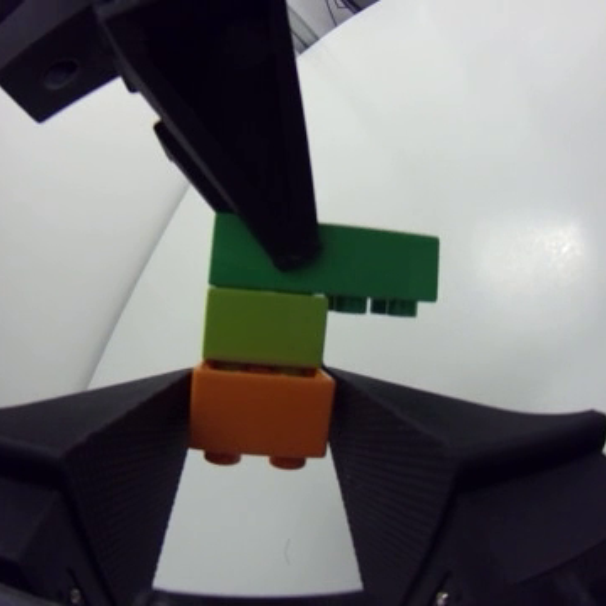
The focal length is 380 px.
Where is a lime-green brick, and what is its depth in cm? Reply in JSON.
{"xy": [265, 327], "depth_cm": 9.4}
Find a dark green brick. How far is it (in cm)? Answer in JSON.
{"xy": [377, 263], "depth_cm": 9.5}
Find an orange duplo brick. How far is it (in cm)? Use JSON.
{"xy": [261, 413], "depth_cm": 8.8}
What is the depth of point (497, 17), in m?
0.370
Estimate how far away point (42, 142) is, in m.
0.646
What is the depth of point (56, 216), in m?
0.660
